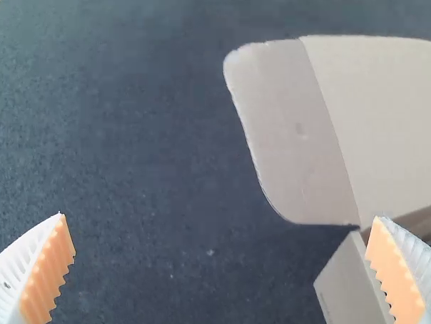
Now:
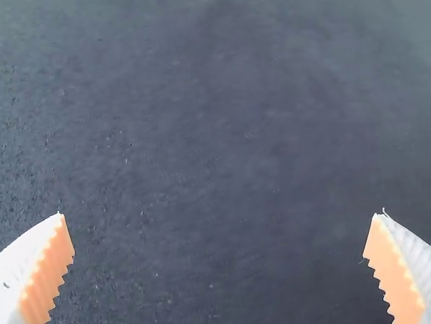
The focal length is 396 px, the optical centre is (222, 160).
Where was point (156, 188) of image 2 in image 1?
[144, 140]
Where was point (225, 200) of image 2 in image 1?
[196, 144]
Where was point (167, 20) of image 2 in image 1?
[154, 36]
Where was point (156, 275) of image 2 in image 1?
[142, 195]
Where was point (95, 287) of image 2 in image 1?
[97, 206]
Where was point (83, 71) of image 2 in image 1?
[93, 76]
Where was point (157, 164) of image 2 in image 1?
[145, 126]
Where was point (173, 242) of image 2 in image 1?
[155, 173]
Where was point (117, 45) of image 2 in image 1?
[117, 57]
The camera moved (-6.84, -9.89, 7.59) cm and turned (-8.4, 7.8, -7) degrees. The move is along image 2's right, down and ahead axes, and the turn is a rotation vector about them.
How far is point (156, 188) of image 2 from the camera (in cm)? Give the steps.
In image 1: (144, 140)
Lens distortion: small
With the camera's turn undone = (144, 140) rotated by (8.4, -7.8, 7) degrees = (91, 66)
Parallax in y = 66 - 188 = -122 px
Pixels from centre = 66 - 160 = -94 px
Depth = (focal length * move down - pixels from centre * move ahead) / parallax = (396 * (-9.89) - (-94) * 7.59) / (-122) = (-3916.44 - (-713.46)) / (-122) = -3202.98 / (-122) = 26.3 cm
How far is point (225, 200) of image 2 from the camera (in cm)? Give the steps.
In image 1: (196, 144)
Lens distortion: small
With the camera's turn undone = (196, 144) rotated by (8.4, -7.8, 7) degrees = (146, 78)
Parallax in y = 78 - 200 = -122 px
Pixels from centre = 78 - 160 = -82 px
Depth = (focal length * move down - pixels from centre * move ahead) / parallax = (396 * (-9.89) - (-82) * 7.59) / (-122) = (-3916.44 - (-622.38)) / (-122) = -3294.06 / (-122) = 27.0 cm
